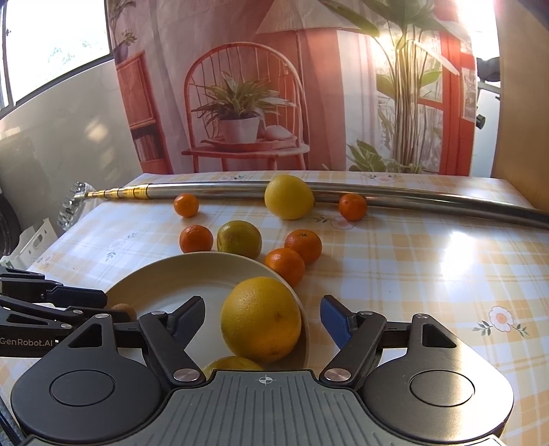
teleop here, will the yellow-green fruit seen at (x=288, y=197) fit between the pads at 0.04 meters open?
no
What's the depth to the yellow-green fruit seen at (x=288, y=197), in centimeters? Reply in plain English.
The z-distance from the camera to the yellow-green fruit seen at (x=288, y=197) is 30.0 centimeters.
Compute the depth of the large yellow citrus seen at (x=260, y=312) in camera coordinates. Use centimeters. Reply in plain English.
The depth of the large yellow citrus seen at (x=260, y=312) is 12.8 centimeters.
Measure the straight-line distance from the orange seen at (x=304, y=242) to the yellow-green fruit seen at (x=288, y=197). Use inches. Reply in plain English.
Measured point to point, the orange seen at (x=304, y=242) and the yellow-green fruit seen at (x=288, y=197) are 3.1 inches apart.
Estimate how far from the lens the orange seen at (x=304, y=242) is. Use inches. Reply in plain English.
In this image, the depth of the orange seen at (x=304, y=242) is roughly 9.5 inches.
